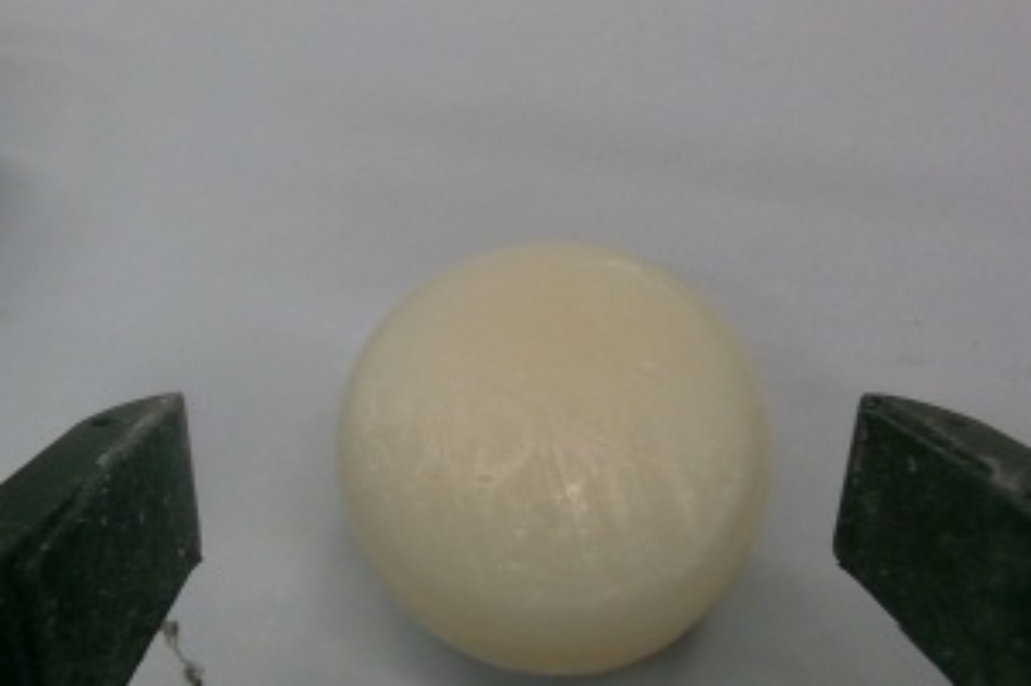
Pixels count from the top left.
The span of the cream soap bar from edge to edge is 6.1 centimetres.
